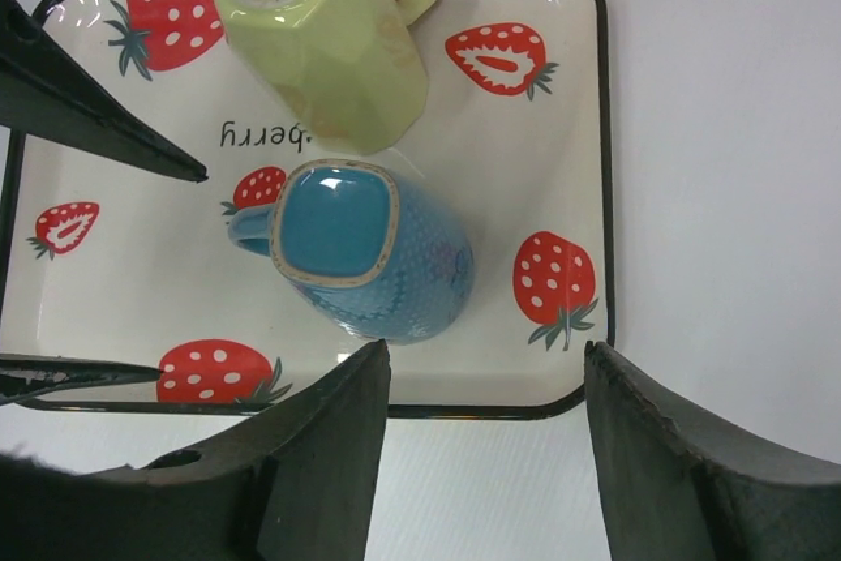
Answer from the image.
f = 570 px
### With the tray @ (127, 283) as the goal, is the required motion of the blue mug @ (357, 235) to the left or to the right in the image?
Left.

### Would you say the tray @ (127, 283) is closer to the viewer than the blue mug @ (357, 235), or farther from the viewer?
Farther.

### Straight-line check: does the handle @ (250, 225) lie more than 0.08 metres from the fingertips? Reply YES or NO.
YES.

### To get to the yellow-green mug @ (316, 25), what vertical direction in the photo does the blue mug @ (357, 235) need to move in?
Up.

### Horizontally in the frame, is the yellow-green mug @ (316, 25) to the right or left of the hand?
Left.

